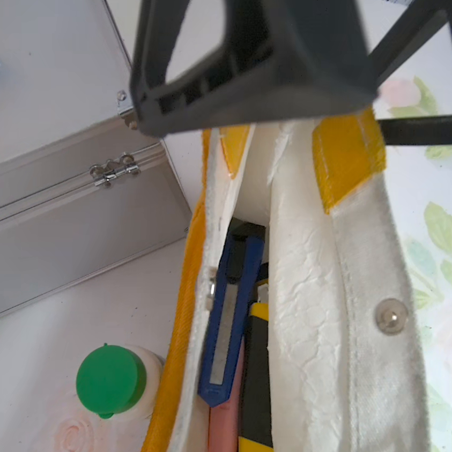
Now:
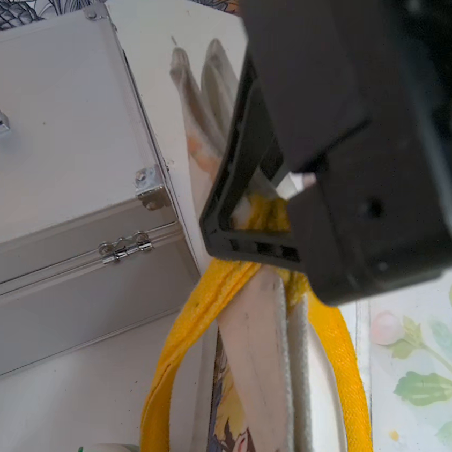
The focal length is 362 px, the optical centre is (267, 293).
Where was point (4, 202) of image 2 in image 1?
[1, 127]
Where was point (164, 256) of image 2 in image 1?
[151, 181]
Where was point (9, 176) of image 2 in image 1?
[4, 103]
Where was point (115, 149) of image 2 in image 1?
[98, 73]
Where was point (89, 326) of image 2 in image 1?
[89, 257]
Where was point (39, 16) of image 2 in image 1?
out of view
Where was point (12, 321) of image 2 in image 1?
[18, 248]
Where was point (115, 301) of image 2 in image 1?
[111, 229]
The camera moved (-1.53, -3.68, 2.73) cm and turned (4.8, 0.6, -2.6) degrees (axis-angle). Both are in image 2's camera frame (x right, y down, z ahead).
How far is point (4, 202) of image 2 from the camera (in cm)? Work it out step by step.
In image 1: (1, 127)
Lens distortion: small, but non-square pixels can throw off triangulation
Depth ~ 20.0 cm
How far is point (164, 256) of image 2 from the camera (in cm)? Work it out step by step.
In image 1: (151, 181)
Lens distortion: small, but non-square pixels can throw off triangulation
Depth ~ 25.4 cm
